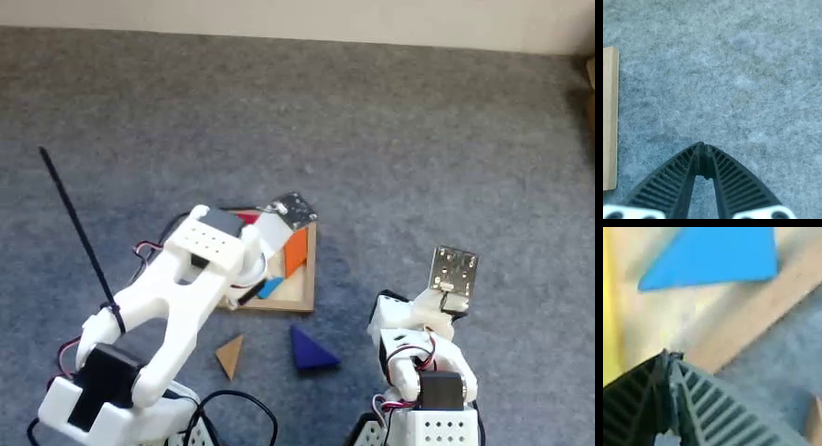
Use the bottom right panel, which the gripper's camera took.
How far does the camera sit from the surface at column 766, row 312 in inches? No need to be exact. From the lens, the surface at column 766, row 312 is about 5 inches away.
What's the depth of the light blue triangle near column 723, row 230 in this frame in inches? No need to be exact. Seen from the camera, the light blue triangle near column 723, row 230 lies at a depth of 4 inches.
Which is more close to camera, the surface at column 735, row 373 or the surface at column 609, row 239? Between the surface at column 735, row 373 and the surface at column 609, row 239, the one closer to the camera is the surface at column 609, row 239.
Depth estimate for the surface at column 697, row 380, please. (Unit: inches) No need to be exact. From where the picture was taken, the surface at column 697, row 380 is about 4 inches away.
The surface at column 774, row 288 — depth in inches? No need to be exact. The surface at column 774, row 288 has a depth from the camera of 5 inches.
